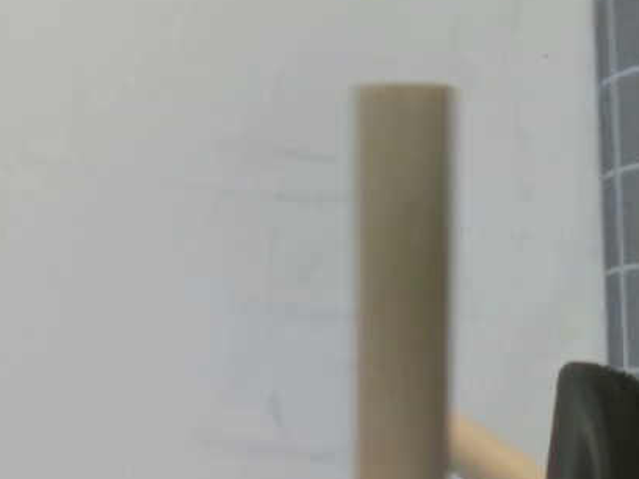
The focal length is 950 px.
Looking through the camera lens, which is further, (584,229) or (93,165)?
(584,229)

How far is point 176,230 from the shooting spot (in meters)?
0.35

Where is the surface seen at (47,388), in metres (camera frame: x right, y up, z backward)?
(-0.090, -0.050, -0.315)

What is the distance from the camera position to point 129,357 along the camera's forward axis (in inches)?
13.09

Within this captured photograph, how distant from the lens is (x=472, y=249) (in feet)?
1.40

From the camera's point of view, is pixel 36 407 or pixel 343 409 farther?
pixel 343 409

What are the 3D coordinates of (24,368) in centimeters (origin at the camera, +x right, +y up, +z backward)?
(-9.7, -4.3, -31.3)

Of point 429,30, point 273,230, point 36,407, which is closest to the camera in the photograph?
point 36,407

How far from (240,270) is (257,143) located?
0.174ft

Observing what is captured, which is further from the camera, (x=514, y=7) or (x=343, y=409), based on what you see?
(x=514, y=7)

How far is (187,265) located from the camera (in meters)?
0.35

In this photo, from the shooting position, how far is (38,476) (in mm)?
307

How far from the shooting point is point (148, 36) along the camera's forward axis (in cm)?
36.2

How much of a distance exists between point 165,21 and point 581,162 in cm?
22.2

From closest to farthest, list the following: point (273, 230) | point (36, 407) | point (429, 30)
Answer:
1. point (36, 407)
2. point (273, 230)
3. point (429, 30)

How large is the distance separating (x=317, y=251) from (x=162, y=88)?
0.09 m

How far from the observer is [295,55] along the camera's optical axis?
39.7cm

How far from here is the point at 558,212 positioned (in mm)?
459

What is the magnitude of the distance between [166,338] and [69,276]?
0.04 m

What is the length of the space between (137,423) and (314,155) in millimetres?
132

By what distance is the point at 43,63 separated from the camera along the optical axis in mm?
338

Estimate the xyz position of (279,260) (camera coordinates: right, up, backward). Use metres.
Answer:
(-0.016, -0.008, -0.373)

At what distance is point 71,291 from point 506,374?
199 millimetres
